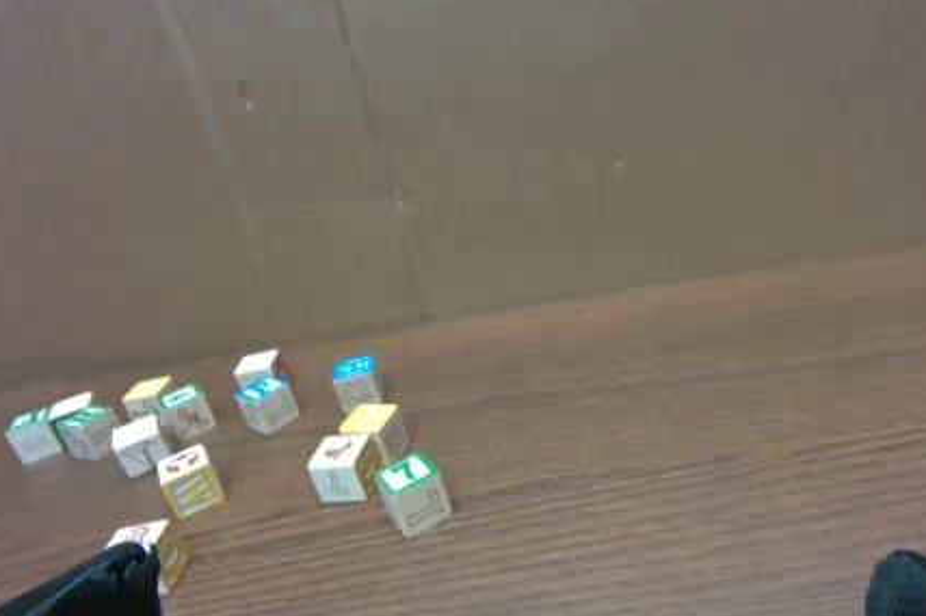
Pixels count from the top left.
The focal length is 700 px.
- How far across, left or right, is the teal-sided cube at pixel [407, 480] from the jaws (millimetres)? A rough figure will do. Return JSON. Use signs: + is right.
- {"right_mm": -71}
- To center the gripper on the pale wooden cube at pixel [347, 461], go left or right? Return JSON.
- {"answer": "left"}
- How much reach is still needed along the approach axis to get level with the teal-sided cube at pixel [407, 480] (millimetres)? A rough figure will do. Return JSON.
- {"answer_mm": 242}
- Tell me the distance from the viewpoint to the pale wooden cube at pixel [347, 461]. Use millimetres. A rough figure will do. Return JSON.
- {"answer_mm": 415}
